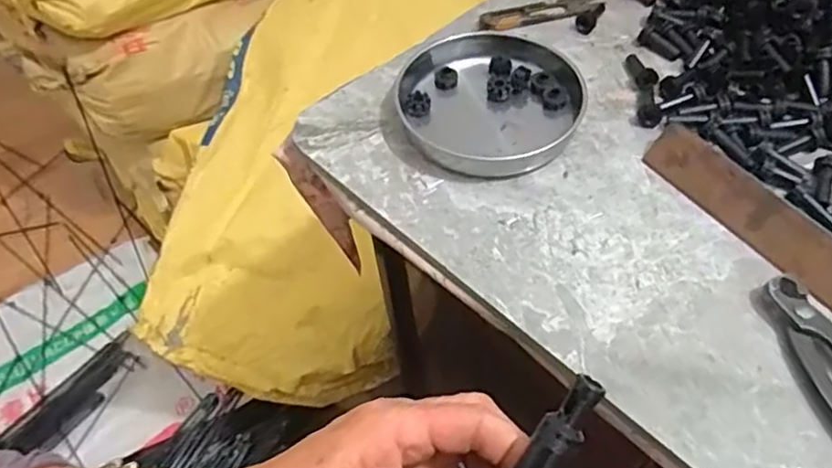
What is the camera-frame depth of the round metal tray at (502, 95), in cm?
49.1
